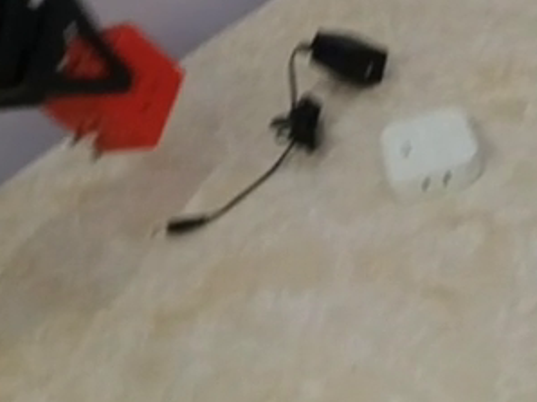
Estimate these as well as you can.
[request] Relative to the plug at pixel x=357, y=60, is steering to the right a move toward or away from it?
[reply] toward
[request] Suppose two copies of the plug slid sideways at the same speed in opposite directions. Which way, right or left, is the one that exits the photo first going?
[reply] right
